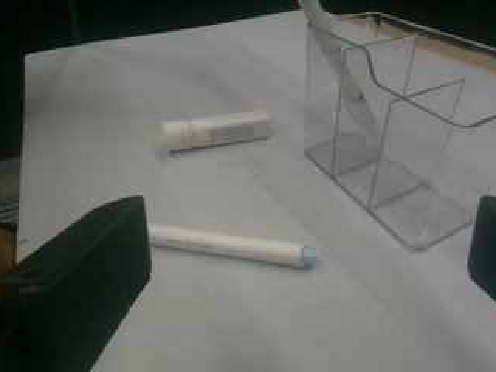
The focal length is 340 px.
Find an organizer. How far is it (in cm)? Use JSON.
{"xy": [442, 92], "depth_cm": 19.0}
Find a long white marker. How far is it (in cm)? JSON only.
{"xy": [268, 251], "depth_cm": 19.0}
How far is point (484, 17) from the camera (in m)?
1.56
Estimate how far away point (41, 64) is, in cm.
45.4
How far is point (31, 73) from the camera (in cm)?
43.1
